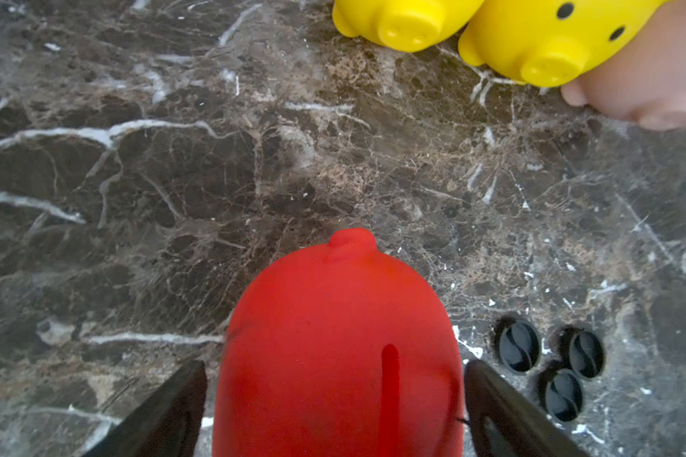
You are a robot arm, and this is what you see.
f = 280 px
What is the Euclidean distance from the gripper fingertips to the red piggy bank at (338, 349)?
0.6 inches.

